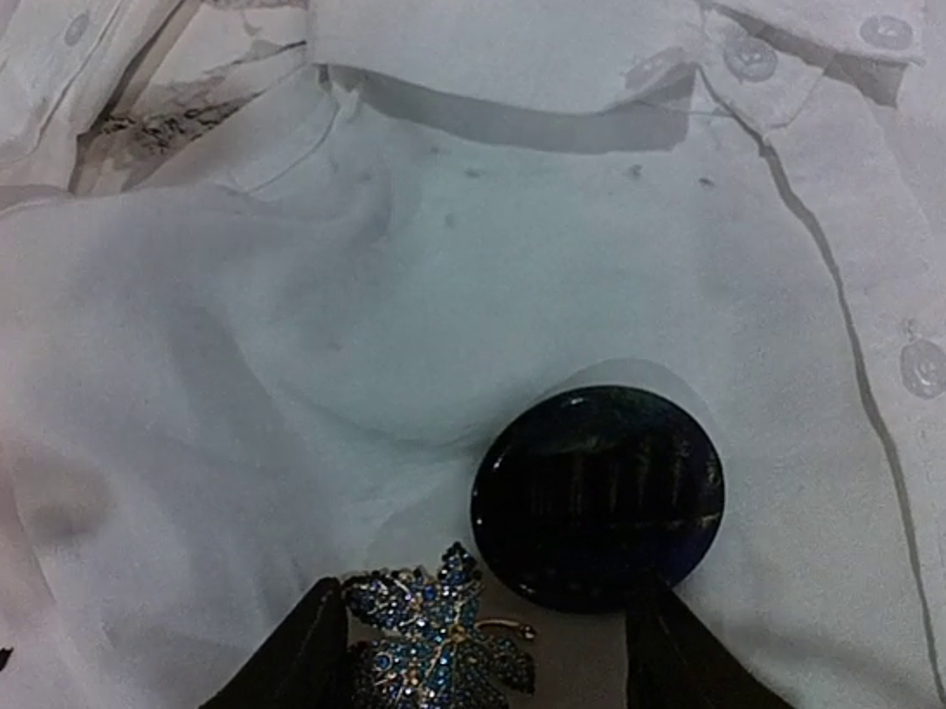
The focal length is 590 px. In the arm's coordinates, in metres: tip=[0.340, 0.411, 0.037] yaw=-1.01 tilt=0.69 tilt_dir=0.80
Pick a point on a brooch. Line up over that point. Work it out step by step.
Brooch: at (435, 663)
Going straight down, the gripper lands at: (489, 600)
Gap right in the image ≈ -0.010 m
Gap up in the image ≈ -0.012 m
Image right, in the arm's axes = (cos(yaw), sin(yaw)) = (cos(-1.01), sin(-1.01)) = (0.532, -0.847)
Image up, in the arm's axes = (-sin(yaw), cos(yaw)) = (0.847, 0.532)
Move = gap right × image right + gap up × image up = -0.010 × (0.532, -0.847) + (-0.012) × (0.847, 0.532) = (-0.015, 0.002) m
New position = tip + move = (0.340, 0.411) + (-0.015, 0.002) = (0.325, 0.413) m
Length of the move = √((-0.015)² + 0.002²) = 0.015 m
Lined up before the move (within 0.02 m)? 0.015 < 0.02, so yes
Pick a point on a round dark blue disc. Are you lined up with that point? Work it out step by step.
Round dark blue disc: at (598, 493)
Going straight down, the gripper lands at: (489, 600)
Gap right in the image ≈ 0.019 m
Gap up in the image ≈ 0.020 m
Image right, in the arm's axes = (cos(yaw), sin(yaw)) = (cos(-1.01), sin(-1.01)) = (0.532, -0.847)
Image up, in the arm's axes = (-sin(yaw), cos(yaw)) = (0.847, 0.532)
Move = gap right × image right + gap up × image up = 0.019 × (0.532, -0.847) + 0.020 × (0.847, 0.532) = (0.027, -0.005) m
New position = tip + move = (0.340, 0.411) + (0.027, -0.005) = (0.367, 0.406) m
Length of the move = √(0.027² + (-0.005)²) = 0.027 m
Lined up (within 0.02 m)? 0.027 ≥ 0.02, so no
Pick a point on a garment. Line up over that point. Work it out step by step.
Garment: at (539, 165)
Going straight down, the gripper lands at: (489, 600)
Gap right in the image ≈ 0.011 m
Gap up in the image ≈ 0.082 m
Image right, in the arm's axes = (cos(yaw), sin(yaw)) = (cos(-1.01), sin(-1.01)) = (0.532, -0.847)
Image up, in the arm's axes = (-sin(yaw), cos(yaw)) = (0.847, 0.532)
Move = gap right × image right + gap up × image up = 0.011 × (0.532, -0.847) + 0.082 × (0.847, 0.532) = (0.075, 0.034) m
New position = tip + move = (0.340, 0.411) + (0.075, 0.034) = (0.415, 0.445) m
Length of the move = √(0.075² + 0.034²) = 0.082 m
Lined up before the move (within 0.02 m)? 0.082 ≥ 0.02, so no
